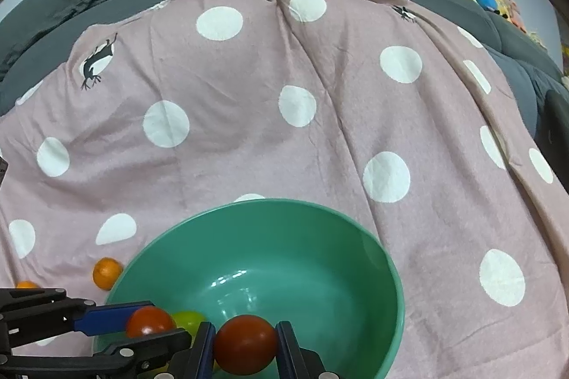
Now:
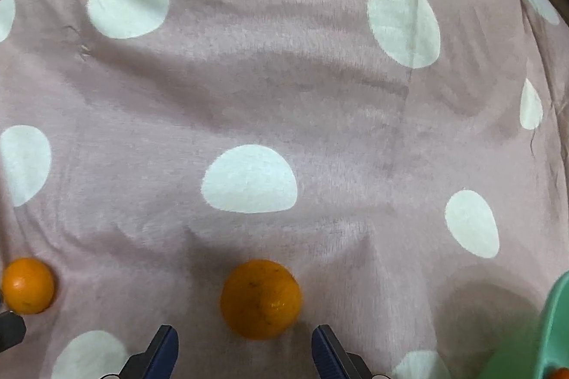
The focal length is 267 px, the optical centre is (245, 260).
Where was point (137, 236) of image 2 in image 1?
[72, 262]
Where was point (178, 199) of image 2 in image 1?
[87, 245]
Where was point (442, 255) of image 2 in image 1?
hidden
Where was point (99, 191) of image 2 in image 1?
[57, 247]
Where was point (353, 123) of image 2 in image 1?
[157, 188]
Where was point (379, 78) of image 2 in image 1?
[160, 160]
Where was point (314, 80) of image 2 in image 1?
[132, 176]
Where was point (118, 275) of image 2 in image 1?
[67, 283]
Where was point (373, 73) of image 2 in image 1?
[157, 160]
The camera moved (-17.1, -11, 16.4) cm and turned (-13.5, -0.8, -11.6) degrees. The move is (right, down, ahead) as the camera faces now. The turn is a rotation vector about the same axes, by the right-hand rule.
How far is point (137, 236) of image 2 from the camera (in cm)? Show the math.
Match in image 1: (72, 262)
Lens distortion: too large to triangulate
Estimated depth ≈ 15.7 cm
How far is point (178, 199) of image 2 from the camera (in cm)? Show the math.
Match in image 1: (87, 245)
Lens distortion: too large to triangulate
Estimated depth ≈ 16.8 cm
